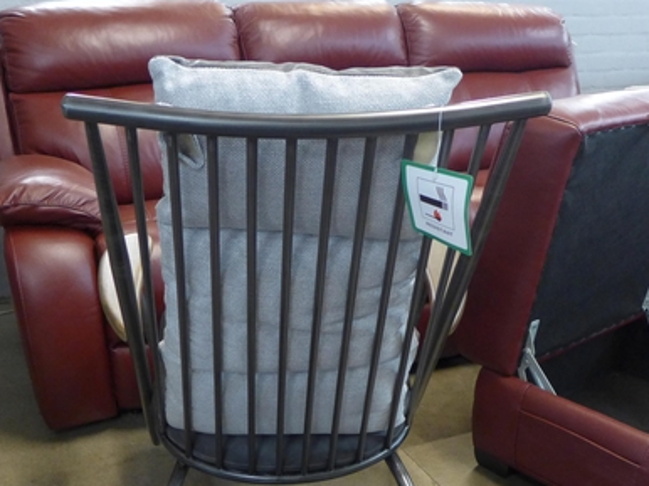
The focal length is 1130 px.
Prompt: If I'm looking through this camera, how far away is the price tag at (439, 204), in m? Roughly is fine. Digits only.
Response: 1.71

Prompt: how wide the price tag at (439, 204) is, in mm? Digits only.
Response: 108

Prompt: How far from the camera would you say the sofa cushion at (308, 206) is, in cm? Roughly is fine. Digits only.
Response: 179

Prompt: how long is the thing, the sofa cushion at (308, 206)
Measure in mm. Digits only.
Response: 584

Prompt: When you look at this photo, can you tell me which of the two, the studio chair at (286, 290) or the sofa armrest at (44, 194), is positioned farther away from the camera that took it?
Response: sofa armrest

